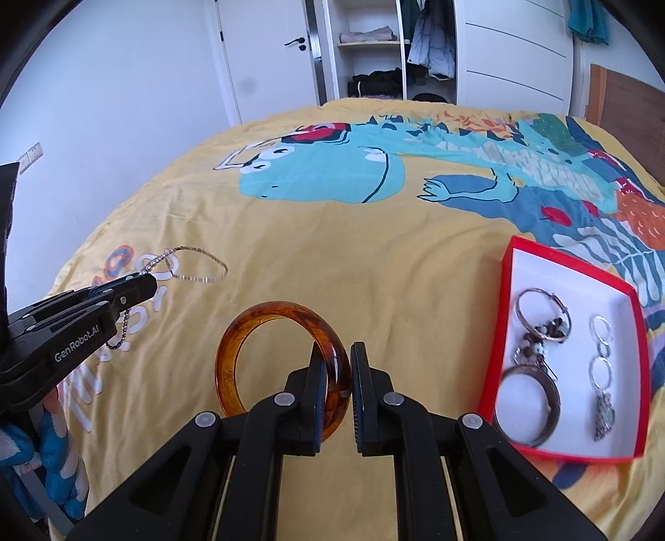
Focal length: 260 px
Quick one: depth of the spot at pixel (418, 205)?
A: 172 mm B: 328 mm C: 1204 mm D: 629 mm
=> B: 328 mm
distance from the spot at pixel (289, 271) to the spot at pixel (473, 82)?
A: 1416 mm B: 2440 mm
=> A: 1416 mm
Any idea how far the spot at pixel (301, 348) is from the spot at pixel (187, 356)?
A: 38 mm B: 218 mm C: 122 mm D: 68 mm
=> C: 122 mm
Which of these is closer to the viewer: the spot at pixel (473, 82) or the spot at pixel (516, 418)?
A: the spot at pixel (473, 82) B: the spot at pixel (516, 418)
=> B: the spot at pixel (516, 418)
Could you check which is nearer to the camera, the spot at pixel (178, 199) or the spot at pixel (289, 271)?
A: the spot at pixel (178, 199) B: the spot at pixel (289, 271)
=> B: the spot at pixel (289, 271)
